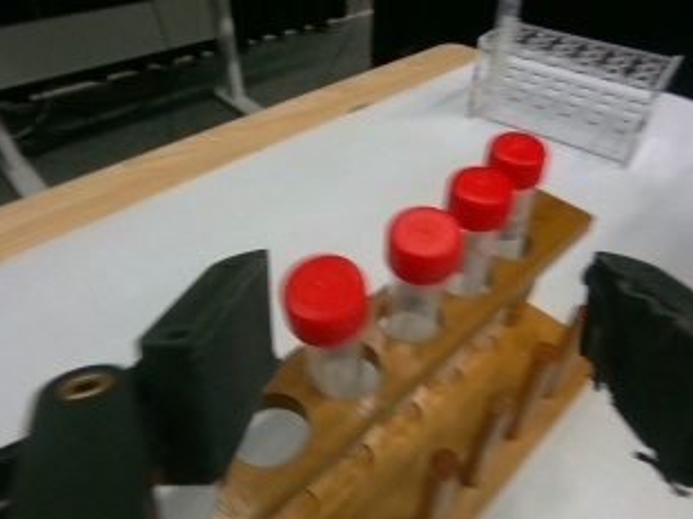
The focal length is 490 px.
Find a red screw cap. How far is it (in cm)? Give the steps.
Position in the image: (326, 288)
Opposite edges: (317, 256), (334, 343)
Size in pixels = √((334 − 317)² + (343 − 256)²) = 89 px
Actual size ≈ 2.2 cm
Depth = focal length × actual size ÷ size in pixels = 490 × 2.2 ÷ 89 = 12.1 cm
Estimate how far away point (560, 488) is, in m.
0.213
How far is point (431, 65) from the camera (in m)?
0.617
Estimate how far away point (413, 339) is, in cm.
15.9
